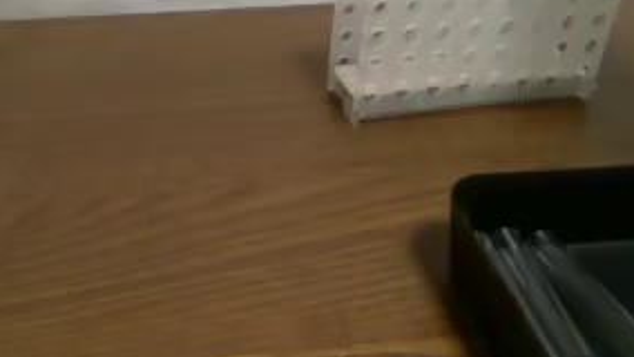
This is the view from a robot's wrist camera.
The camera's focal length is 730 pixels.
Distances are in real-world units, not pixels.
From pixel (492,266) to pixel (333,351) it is 7.6 centimetres.
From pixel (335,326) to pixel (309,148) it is 14.8 centimetres.
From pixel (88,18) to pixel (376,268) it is 36.1 centimetres.
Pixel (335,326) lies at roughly 33.9 centimetres from the camera.
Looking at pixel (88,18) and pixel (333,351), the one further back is pixel (88,18).
